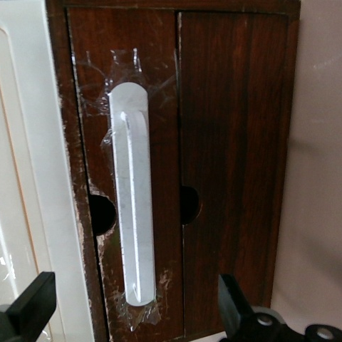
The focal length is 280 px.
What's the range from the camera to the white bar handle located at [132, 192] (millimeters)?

Around 207 mm.

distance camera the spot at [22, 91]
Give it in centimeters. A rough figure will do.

Approximately 20 cm.

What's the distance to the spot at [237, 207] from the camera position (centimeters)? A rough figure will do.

Close to 28 cm.

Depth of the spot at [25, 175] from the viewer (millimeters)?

Maybe 219 mm.

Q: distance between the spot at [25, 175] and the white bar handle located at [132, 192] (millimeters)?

It's about 91 mm.

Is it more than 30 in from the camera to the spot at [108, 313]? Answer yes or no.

no

